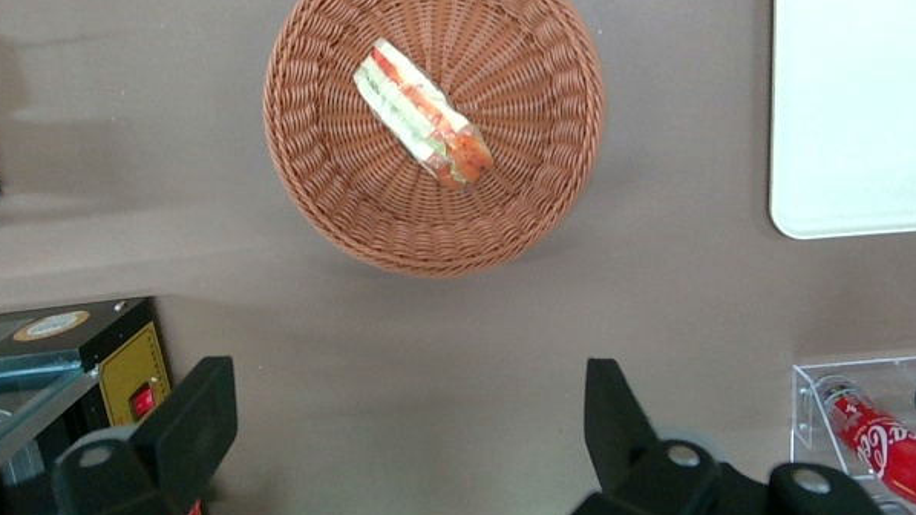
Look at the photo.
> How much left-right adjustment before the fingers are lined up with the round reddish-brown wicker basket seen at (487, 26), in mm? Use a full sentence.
Laterally, the round reddish-brown wicker basket seen at (487, 26) lies away from the gripper tips by 40 mm right.
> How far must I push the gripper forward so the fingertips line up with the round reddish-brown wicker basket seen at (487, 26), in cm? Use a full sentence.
Ignoring sideways offset, the round reddish-brown wicker basket seen at (487, 26) is ahead of the fingertips along the gripper's axis by 39.9 cm.
